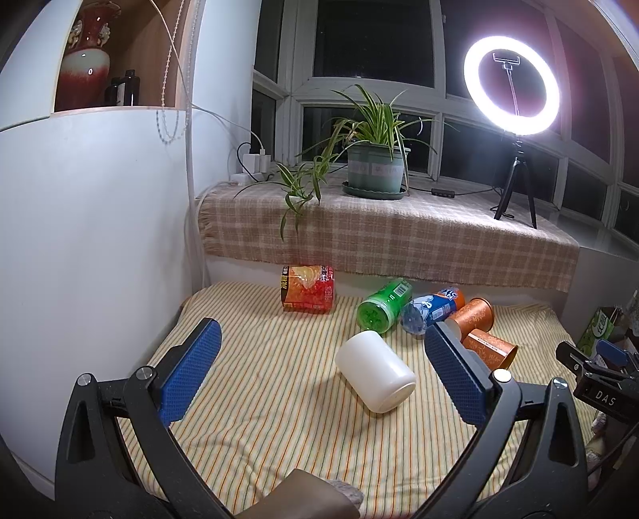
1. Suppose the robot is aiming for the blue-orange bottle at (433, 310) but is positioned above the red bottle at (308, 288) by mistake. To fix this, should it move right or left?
right
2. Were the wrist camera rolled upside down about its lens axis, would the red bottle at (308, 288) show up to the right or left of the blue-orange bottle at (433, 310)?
right
